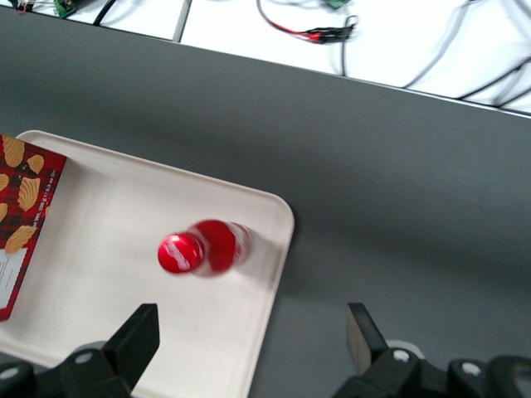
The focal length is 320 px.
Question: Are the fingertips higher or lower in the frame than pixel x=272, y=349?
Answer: higher

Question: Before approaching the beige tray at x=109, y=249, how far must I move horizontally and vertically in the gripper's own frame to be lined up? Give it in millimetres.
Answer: 190 mm to the left, 39 mm down

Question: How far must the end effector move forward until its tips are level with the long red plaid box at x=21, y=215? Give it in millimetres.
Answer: 214 mm

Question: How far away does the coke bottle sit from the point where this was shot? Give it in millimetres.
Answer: 208 mm

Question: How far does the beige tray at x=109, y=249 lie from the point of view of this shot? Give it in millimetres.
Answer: 393 mm

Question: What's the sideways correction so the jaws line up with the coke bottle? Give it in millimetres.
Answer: 34 mm to the left

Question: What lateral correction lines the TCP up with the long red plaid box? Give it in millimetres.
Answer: 279 mm to the left

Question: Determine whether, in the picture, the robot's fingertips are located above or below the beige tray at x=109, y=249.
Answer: below

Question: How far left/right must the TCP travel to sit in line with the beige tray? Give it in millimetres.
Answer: 190 mm to the left

